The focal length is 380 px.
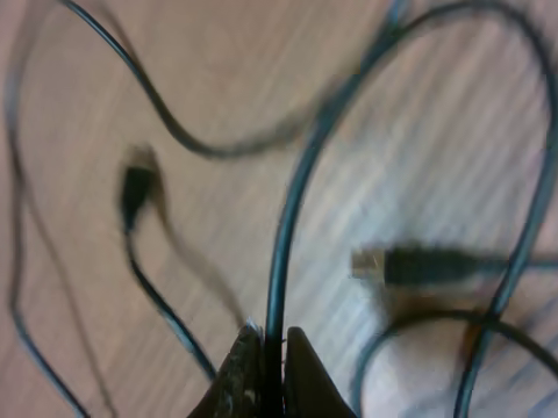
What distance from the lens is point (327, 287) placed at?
16.0cm

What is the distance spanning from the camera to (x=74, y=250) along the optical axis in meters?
0.24

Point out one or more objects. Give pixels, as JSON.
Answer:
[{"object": "black cable strand", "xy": [288, 209]}]

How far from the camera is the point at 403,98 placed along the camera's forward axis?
14.7 cm

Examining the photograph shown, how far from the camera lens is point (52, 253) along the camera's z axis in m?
0.26

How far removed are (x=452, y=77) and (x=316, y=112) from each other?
5.5cm

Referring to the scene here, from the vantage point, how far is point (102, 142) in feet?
0.76

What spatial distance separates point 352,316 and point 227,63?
5.30 inches

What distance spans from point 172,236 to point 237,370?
5.62 inches

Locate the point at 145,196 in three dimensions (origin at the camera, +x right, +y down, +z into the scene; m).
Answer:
(-0.074, -0.007, 0.210)

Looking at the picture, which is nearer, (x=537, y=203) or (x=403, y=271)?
(x=537, y=203)

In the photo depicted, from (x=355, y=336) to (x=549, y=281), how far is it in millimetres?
72

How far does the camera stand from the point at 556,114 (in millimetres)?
123

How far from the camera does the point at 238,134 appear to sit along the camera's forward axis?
18.4cm

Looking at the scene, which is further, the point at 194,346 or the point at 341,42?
the point at 194,346

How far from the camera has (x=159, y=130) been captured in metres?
0.21

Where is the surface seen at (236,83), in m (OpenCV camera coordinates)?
(-0.021, -0.062, 0.186)

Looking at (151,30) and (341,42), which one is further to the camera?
(151,30)
